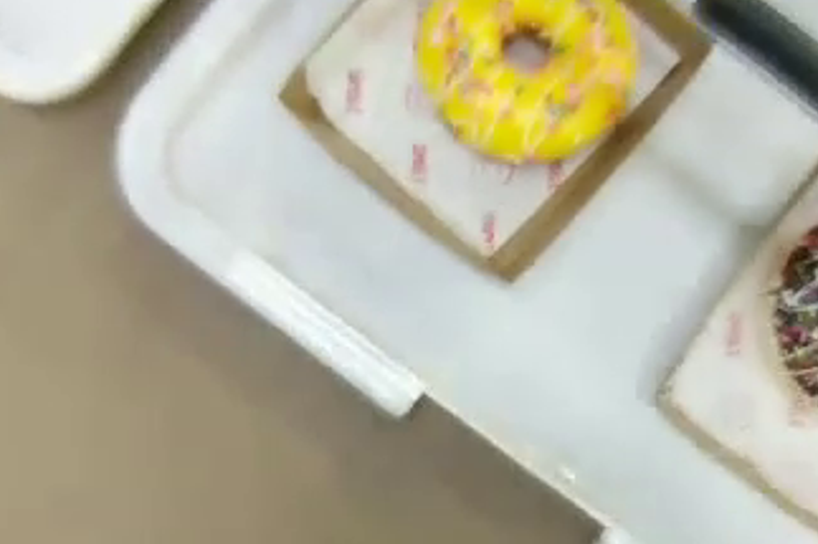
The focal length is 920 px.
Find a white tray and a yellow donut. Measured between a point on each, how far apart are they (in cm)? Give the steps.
White tray: at (553, 358), depth ≈ 40.3 cm
Yellow donut: at (515, 112), depth ≈ 37.4 cm
Gap across the image ≈ 10.4 cm
Depth gap = 40.3 - 37.4 = 2.9 cm
Distance = √(gap across the image² + depth gap²) = √(10.4² + 2.9²) = 10.8 cm
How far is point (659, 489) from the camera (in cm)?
40.5
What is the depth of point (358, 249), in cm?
39.7
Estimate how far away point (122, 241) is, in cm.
39.3
